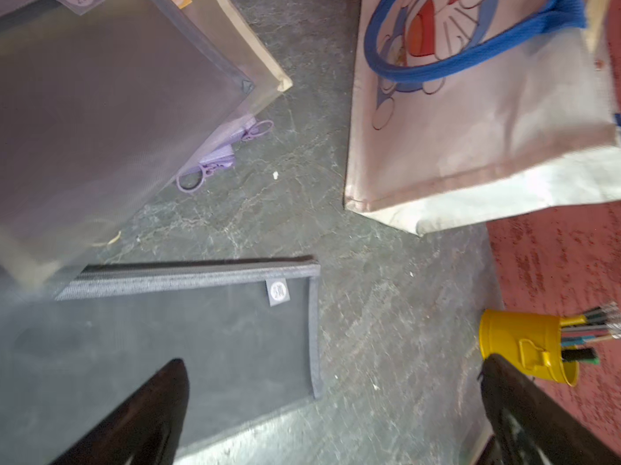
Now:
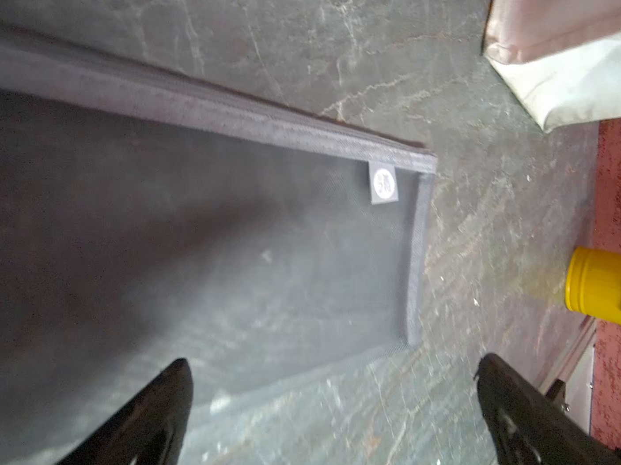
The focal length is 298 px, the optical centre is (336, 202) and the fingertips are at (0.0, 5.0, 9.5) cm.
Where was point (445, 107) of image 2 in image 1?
[317, 255]
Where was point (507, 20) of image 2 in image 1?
[358, 182]
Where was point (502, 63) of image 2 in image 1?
[359, 211]
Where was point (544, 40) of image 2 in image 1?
[382, 197]
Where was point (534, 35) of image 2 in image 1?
[374, 194]
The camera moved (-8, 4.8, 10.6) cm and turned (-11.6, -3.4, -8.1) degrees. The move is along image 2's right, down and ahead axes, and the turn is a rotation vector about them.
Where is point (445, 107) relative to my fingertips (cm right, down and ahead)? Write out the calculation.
Same point in image 1: (317, 255)
Lens distortion: small
Corrected for the turn = (317, 255) rotated by (11.6, 3.4, 8.1) degrees = (332, 192)
Parallax in x = 332 - 445 = -113 px
Pixels from centre = 332 - 336 = -4 px
Depth = (focal length * move right - pixels from centre * move ahead) / parallax = (298 * (-8) - (-4) * 10.6) / (-113) = (-2384 - (-42.4)) / (-113) = -2341.6 / (-113) = 20.7 cm
Right of the camera ~ 7.6 cm
Down from the camera ~ -6.2 cm
Offset = (right, down, depth) - fingertips = (7.6, -6.2, 20.7) - (0.0, 5.0, 9.5) = (7.6, -11.2, 11.2) cm
Would closing now pinch that exact spot? no
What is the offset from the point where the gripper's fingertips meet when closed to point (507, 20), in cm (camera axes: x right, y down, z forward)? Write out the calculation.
Same point in image 1: (358, 182)
Lens distortion: small
Corrected for the turn = (358, 182) rotated by (11.6, 3.4, 8.1) degrees = (384, 124)
Parallax in x = 384 - 507 = -123 px
Pixels from centre = 384 - 336 = 48 px
Depth = (focal length * move right - pixels from centre * move ahead) / parallax = (298 * (-8) - 48 * 10.6) / (-123) = (-2384 - 508.8) / (-123) = -2892.8 / (-123) = 23.5 cm
Right of the camera ~ 13.5 cm
Down from the camera ~ -13.5 cm
Offset = (right, down, depth) - fingertips = (13.5, -13.5, 23.5) - (0.0, 5.0, 9.5) = (13.5, -18.5, 14.0) cm
Would closing now pinch that exact spot? no
